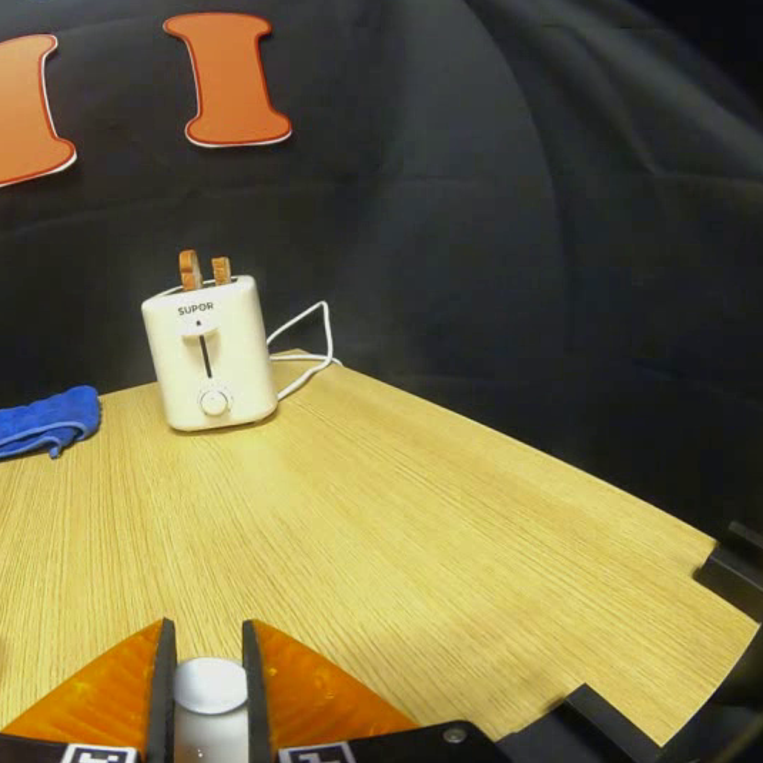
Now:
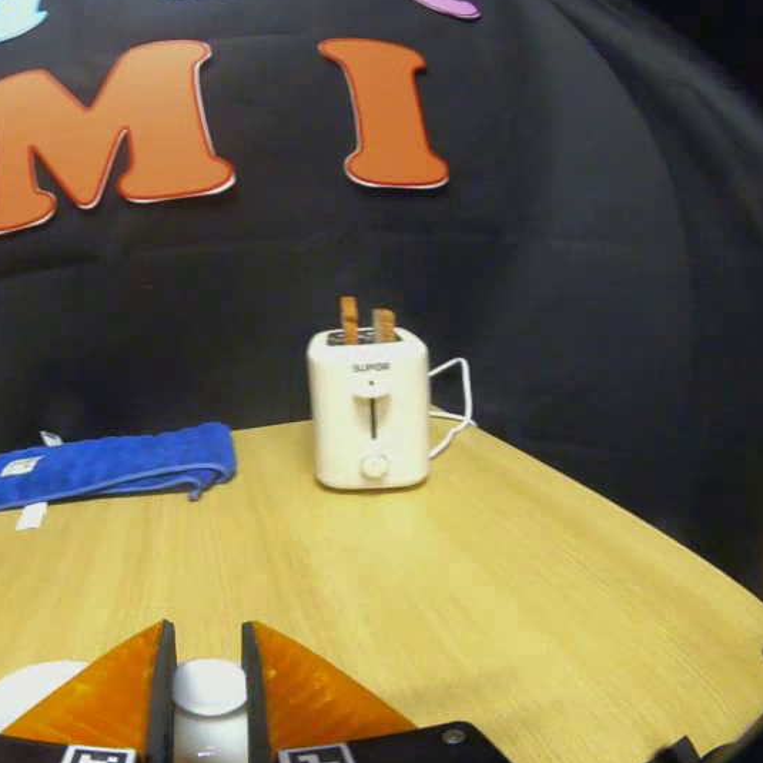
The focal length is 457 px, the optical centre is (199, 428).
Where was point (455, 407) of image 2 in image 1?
[317, 348]
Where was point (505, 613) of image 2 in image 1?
[338, 528]
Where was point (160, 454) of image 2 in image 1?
[27, 420]
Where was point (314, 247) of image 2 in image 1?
[159, 211]
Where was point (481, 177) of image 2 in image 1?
[329, 129]
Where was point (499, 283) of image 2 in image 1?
[356, 227]
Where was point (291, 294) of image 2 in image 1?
[143, 257]
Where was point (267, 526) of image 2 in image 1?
[116, 473]
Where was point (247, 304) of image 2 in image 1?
[99, 272]
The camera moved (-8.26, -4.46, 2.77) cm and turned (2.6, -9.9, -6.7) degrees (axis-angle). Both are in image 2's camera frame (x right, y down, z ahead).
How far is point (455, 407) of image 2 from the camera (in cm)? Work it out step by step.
In image 1: (317, 348)
Lens distortion: too large to triangulate
Depth ≈ 72.7 cm
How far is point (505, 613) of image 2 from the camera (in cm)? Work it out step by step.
In image 1: (338, 528)
Lens distortion: too large to triangulate
Depth ≈ 24.8 cm
